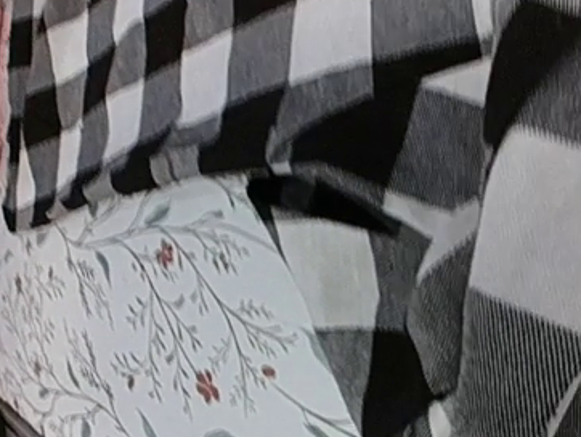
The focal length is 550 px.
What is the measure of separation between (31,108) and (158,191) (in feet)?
0.551

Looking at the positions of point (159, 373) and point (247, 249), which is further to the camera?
point (159, 373)

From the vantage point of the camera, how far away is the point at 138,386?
1.031ft

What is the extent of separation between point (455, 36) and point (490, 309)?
99mm

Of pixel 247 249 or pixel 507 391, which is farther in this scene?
pixel 247 249

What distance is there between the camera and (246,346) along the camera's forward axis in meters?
0.248

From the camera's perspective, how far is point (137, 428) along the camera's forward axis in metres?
0.318

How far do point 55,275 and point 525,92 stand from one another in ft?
1.215

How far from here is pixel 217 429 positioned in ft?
0.868

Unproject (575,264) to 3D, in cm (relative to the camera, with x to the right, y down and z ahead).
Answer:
(6.4, 1.0, 11.2)

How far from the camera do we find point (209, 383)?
10.51 inches

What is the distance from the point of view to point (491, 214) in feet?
0.401

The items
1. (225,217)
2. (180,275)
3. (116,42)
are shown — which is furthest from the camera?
(116,42)

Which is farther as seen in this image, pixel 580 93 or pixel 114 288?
pixel 114 288

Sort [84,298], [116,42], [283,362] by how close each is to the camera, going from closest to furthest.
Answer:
[283,362]
[116,42]
[84,298]

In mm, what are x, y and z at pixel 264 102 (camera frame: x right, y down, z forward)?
(-11, -47, 219)

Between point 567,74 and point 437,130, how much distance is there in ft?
0.205

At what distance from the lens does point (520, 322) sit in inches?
4.61

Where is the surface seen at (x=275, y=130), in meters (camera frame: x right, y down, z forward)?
(-0.006, -0.033, 0.204)

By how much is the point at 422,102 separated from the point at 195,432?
20.8 cm

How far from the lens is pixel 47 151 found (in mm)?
386

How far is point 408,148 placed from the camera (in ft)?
0.582

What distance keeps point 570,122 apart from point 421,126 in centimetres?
6.8
